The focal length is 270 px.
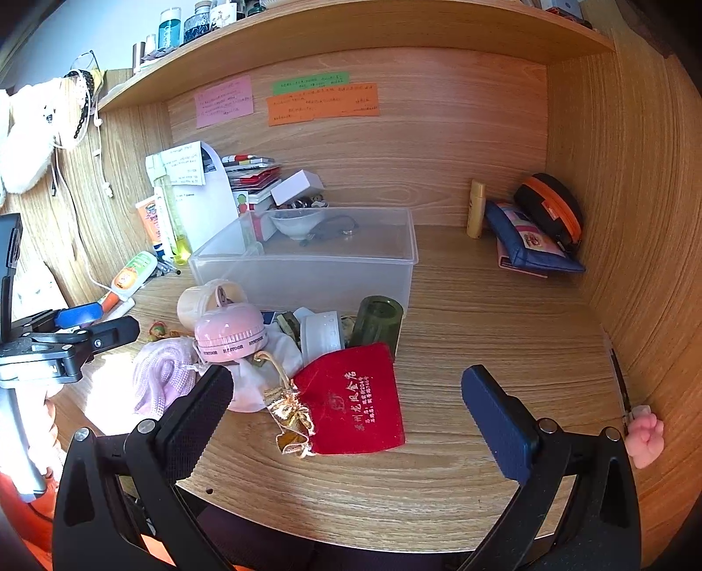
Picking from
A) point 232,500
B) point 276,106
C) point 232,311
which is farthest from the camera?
point 276,106

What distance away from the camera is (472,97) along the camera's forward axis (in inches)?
13.33

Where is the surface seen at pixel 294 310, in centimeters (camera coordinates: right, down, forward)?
(-6.1, 2.1, 30.7)

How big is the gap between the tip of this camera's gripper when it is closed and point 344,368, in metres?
0.044

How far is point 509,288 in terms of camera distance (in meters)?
0.314

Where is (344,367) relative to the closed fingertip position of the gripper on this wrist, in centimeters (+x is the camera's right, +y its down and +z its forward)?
(-0.3, 1.2, 4.2)

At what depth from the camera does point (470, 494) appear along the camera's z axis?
129 millimetres

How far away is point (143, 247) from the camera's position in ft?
1.467

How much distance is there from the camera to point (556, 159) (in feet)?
1.044

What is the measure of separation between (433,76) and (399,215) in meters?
0.267

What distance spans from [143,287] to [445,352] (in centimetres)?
49.6

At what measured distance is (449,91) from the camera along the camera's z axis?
0.344 meters

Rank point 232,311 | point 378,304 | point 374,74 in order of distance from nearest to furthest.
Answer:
point 232,311 < point 378,304 < point 374,74

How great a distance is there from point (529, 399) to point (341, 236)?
0.330 m

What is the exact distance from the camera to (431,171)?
0.437 meters

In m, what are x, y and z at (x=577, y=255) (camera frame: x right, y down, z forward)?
(0.329, -0.052, 0.282)

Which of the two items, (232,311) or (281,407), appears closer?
(281,407)

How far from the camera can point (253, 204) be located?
1.387 ft

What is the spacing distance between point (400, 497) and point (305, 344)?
126 millimetres

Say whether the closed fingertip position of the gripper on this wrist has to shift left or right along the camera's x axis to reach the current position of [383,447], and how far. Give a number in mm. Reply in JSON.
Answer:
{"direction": "right", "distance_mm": 24}

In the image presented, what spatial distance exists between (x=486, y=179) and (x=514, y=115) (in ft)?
0.463

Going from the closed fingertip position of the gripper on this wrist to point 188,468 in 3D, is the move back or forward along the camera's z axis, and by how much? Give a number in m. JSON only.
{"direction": "back", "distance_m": 0.070}

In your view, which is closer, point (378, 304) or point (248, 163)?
point (378, 304)

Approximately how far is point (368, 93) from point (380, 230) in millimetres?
253

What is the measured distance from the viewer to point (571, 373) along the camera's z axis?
0.191 metres

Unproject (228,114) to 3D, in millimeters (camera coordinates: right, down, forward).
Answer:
(-241, -360, 427)
